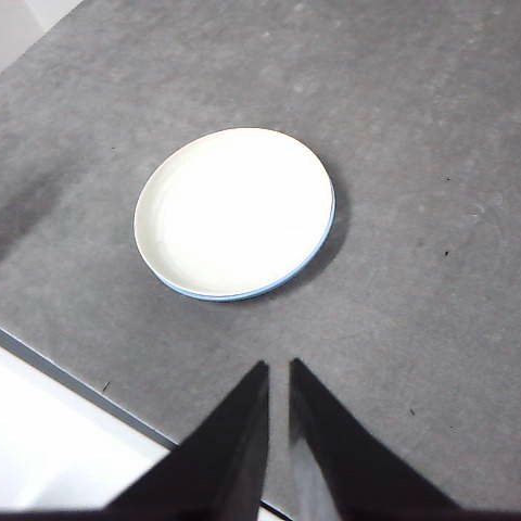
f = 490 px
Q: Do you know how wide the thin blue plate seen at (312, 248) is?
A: approximately 20.0 centimeters
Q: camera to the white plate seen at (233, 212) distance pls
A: approximately 51.2 centimeters
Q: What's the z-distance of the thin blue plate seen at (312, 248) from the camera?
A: approximately 44.8 centimeters
